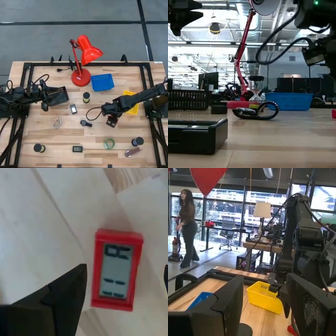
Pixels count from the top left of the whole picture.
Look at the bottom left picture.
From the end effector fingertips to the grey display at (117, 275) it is 2.4 cm.
